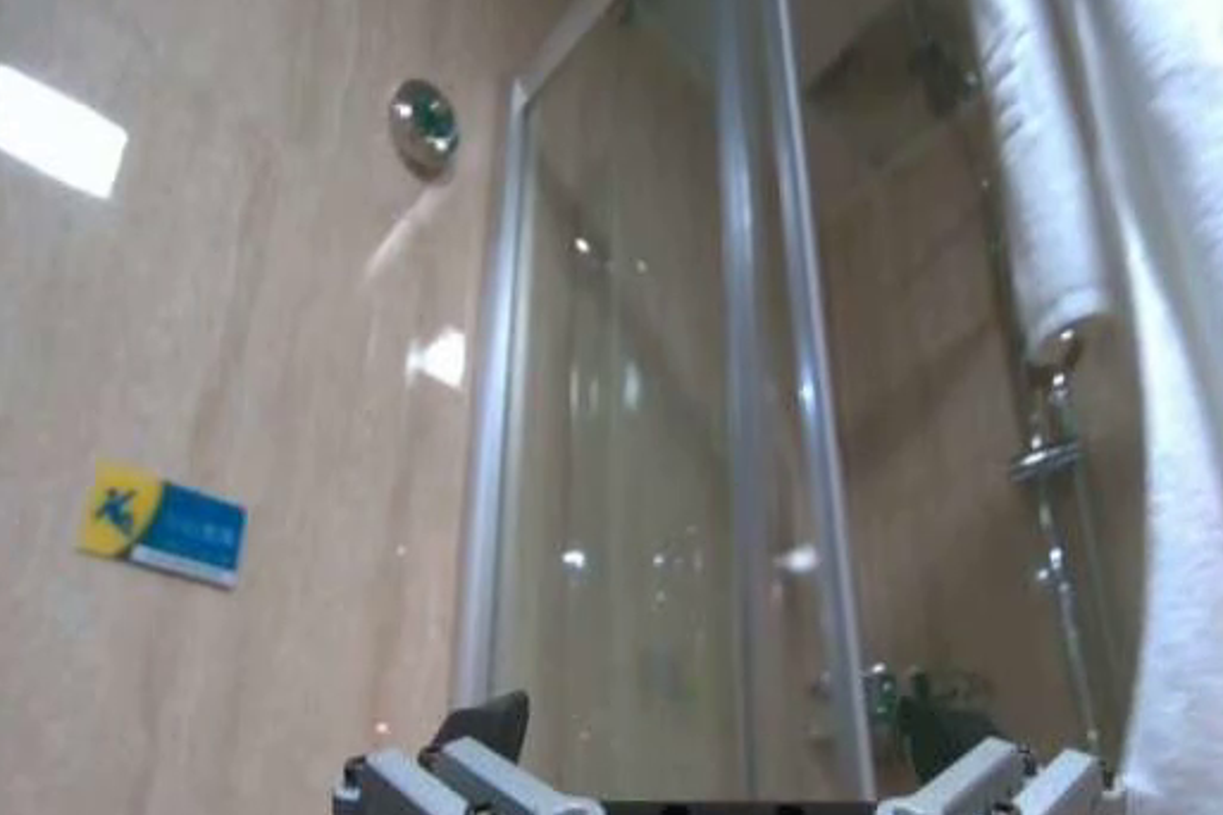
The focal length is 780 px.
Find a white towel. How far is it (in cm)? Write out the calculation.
Location: (1052, 210)
Opposite edges: (992, 117), (1072, 104)
Span in pixels = sqrt((1072 - 992)^2 + (117 - 104)^2) = 81 px
True span ≈ 6.2 cm
Depth = focal length * true span / span in pixels = 780 * 6.2 / 81 = 59.7 cm
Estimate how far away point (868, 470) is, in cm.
143.3
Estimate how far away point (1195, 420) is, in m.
0.414
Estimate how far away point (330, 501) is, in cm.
80.9
